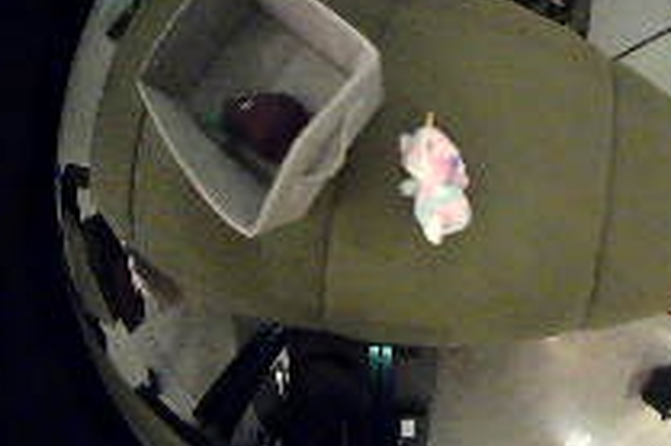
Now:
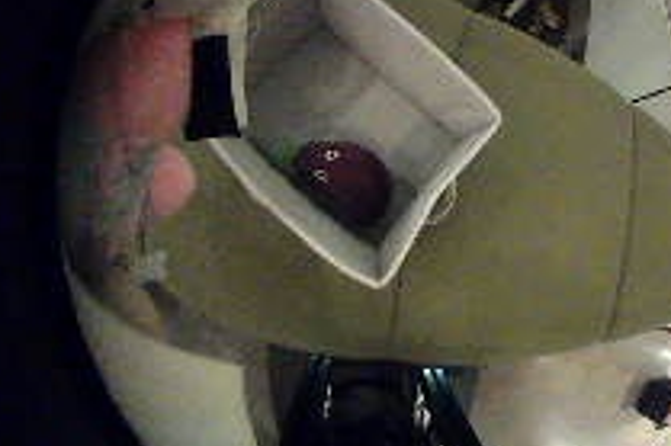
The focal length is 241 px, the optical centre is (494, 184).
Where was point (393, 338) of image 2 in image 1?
[324, 307]
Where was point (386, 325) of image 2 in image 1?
[316, 292]
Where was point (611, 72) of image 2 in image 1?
[614, 45]
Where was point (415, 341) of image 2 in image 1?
[349, 313]
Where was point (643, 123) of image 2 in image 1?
[628, 80]
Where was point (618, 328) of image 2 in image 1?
[598, 310]
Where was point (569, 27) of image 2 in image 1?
[575, 4]
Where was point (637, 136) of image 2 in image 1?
[619, 94]
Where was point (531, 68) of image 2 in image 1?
[478, 19]
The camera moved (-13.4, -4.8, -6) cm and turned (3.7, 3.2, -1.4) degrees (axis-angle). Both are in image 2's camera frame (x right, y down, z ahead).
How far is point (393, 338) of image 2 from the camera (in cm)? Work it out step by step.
Same point in image 1: (324, 307)
Lens distortion: too large to triangulate
Estimated depth ≈ 34.7 cm
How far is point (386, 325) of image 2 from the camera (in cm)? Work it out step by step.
Same point in image 1: (316, 292)
Lens distortion: too large to triangulate
Estimated depth ≈ 34.6 cm
